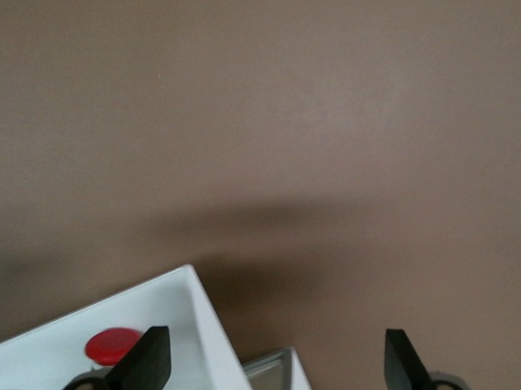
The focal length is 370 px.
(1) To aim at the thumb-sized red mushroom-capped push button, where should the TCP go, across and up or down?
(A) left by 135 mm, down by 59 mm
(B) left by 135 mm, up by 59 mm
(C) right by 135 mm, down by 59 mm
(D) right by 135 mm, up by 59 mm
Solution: A
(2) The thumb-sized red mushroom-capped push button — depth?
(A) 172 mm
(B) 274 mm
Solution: B
